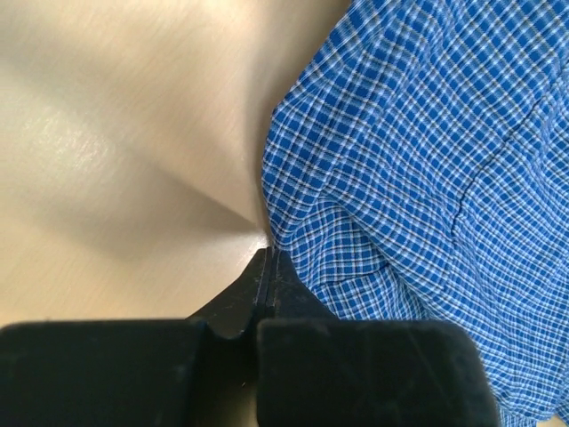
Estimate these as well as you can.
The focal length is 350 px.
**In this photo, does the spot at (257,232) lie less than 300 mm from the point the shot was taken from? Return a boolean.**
True

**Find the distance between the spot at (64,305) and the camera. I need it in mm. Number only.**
148

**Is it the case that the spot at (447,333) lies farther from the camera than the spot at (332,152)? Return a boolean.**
False

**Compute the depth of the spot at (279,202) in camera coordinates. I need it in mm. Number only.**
145

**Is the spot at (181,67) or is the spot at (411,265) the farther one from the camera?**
spot at (411,265)

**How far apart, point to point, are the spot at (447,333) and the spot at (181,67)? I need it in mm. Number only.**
125

